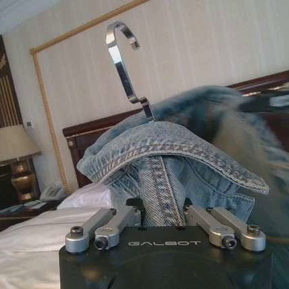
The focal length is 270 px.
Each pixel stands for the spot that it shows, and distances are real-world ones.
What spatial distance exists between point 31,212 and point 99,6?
1753mm

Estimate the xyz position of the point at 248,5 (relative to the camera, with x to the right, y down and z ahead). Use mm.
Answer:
(661, -889, 1673)

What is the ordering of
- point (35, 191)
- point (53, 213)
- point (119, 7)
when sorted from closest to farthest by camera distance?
point (53, 213), point (119, 7), point (35, 191)

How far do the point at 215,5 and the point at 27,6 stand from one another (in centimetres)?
173.1

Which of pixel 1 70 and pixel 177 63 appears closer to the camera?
pixel 177 63

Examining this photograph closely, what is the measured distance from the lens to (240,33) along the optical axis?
171.9 cm

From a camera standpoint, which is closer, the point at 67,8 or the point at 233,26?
the point at 233,26

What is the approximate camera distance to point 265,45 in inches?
65.68

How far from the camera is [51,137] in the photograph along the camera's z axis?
100.42 inches

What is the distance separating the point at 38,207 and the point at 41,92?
3.572 ft

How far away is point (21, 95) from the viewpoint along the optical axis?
264.8 cm

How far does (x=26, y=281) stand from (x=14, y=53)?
7.639ft

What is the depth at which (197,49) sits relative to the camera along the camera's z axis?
1.849 metres

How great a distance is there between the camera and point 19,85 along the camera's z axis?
2.640m

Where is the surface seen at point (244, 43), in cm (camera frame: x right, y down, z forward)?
(64.9, -65.6, 171.7)

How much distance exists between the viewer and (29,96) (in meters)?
2.600

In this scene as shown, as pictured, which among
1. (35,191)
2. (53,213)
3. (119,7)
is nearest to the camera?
(53,213)

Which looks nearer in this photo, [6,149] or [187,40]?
[187,40]

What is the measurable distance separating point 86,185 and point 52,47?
1.292 meters

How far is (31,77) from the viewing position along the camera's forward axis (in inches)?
100.37

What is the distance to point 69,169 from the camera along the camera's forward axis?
2.517m

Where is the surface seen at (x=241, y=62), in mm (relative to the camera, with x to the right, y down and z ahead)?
(636, -541, 1744)

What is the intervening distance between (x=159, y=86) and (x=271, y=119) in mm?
811
